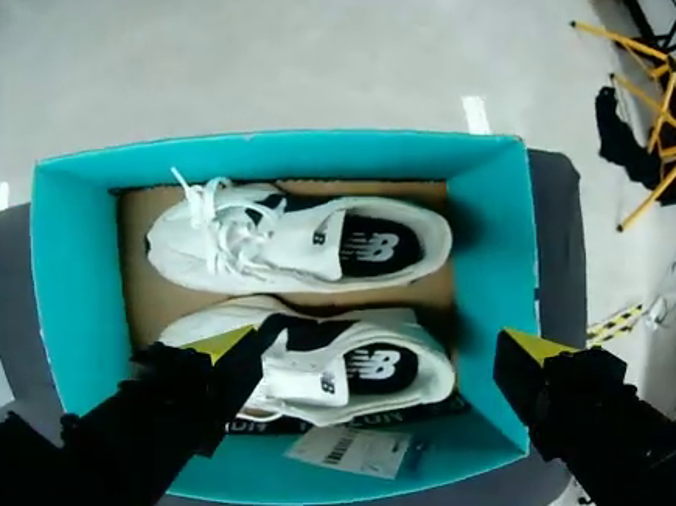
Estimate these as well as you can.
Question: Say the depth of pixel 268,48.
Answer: approximately 42.7 inches

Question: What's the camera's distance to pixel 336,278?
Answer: approximately 10.0 inches

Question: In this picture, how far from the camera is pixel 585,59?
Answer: approximately 48.2 inches

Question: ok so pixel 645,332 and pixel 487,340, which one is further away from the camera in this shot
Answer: pixel 645,332

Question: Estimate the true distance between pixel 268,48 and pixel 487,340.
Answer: approximately 49.3 inches

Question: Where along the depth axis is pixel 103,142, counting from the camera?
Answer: approximately 40.5 inches

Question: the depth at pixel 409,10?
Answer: approximately 44.5 inches

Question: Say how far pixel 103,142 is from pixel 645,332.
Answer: approximately 119.1 inches

